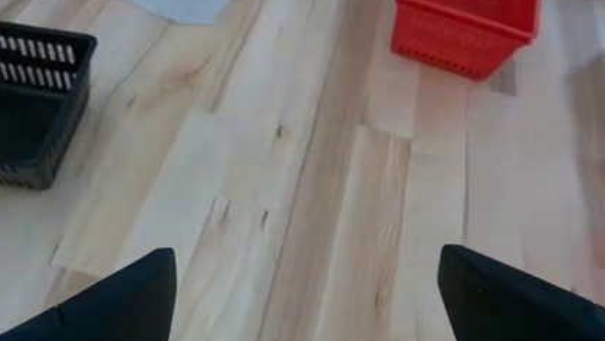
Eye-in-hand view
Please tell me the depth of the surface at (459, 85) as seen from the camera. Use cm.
42.4
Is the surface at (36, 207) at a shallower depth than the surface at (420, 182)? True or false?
true
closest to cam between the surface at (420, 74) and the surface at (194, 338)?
surface at (194, 338)
